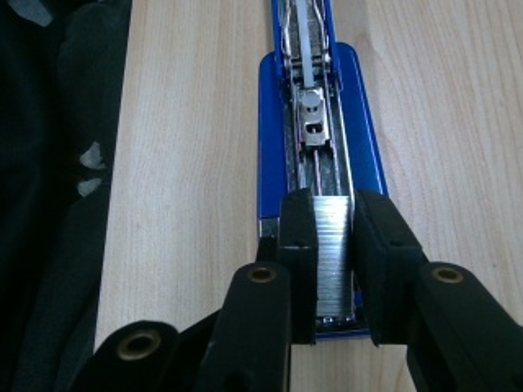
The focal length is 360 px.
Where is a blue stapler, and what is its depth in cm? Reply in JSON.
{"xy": [317, 142], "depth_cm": 13.6}
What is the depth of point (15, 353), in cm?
21.8
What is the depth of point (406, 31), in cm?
18.1
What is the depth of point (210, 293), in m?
0.155
